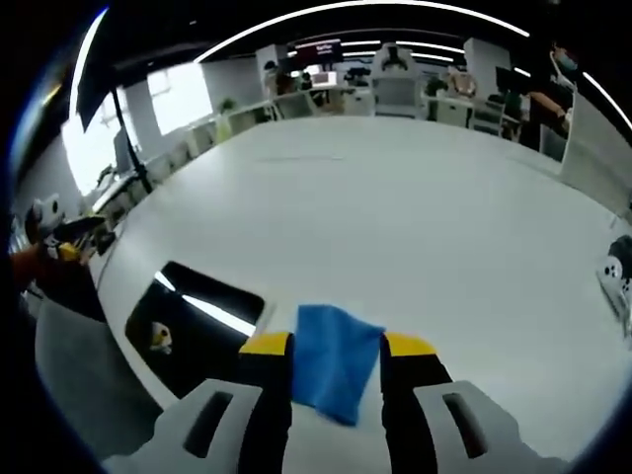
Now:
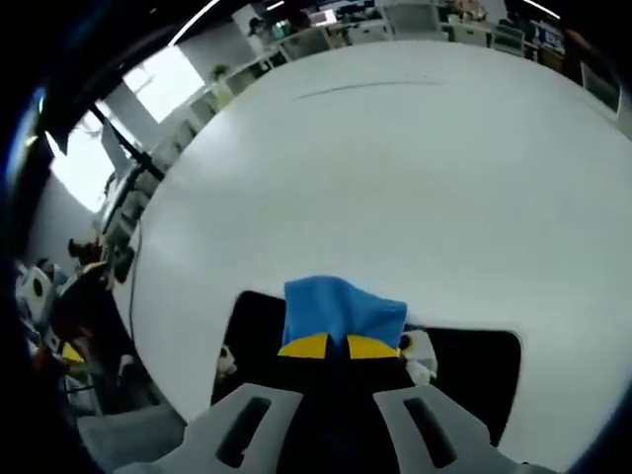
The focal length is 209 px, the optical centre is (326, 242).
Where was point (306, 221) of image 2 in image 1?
[208, 235]
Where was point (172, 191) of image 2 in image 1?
[156, 205]
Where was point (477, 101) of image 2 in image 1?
[356, 171]
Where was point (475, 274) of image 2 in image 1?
[261, 266]
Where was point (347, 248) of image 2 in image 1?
[215, 248]
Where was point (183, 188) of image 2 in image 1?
[161, 205]
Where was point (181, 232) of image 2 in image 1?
[151, 231]
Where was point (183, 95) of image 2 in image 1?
[189, 117]
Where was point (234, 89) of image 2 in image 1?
[234, 127]
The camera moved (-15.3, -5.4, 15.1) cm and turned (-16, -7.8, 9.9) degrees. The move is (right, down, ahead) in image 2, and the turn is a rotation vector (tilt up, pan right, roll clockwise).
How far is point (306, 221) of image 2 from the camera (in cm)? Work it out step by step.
In image 1: (208, 235)
Lens distortion: too large to triangulate
Depth by eye ≈ 19.1 cm
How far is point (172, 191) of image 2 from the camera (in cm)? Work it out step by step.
In image 1: (156, 205)
Lens distortion: too large to triangulate
Depth by eye ≈ 38.9 cm
